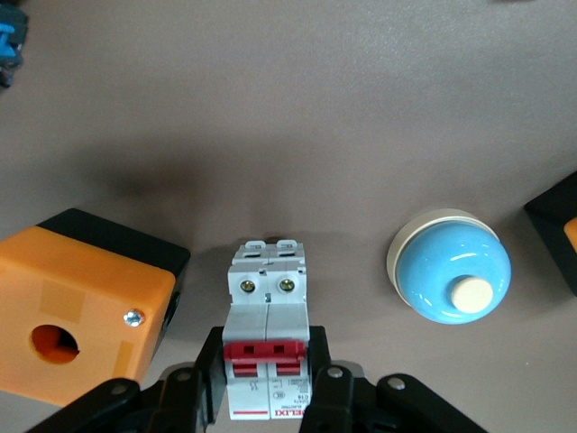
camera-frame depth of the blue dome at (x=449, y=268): approx. 17.3 cm
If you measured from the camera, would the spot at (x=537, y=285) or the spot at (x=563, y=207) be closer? the spot at (x=563, y=207)
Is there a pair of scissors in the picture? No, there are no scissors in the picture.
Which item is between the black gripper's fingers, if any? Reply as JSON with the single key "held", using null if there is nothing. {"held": "circuit breaker"}
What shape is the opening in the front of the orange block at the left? Round
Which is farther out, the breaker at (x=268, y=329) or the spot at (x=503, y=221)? the spot at (x=503, y=221)
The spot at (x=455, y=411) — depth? approx. 9.5 cm
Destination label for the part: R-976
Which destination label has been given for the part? R-976
